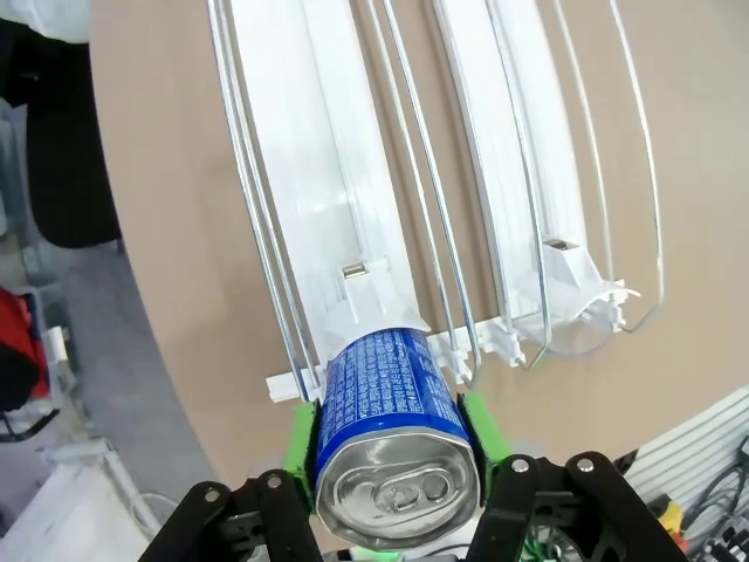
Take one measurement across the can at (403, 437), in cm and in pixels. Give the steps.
Physical span ≈ 4.2 cm
Endpoints: (316, 460), (461, 422)
Apparent span = sqrt((461 - 316)^2 + (460 - 422)^2) = 150 px
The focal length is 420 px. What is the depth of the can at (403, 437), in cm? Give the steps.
Distance from the camera = focal length * physical span / apparent span = 420 * 4.2 / 150 = 11.8 cm
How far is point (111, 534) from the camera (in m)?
1.064
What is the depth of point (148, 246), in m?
0.227
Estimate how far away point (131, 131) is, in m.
0.210
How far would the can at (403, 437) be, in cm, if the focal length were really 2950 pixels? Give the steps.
Distance from the camera = focal length * physical span / apparent span = 2950 * 4.2 / 150 = 82.6 cm
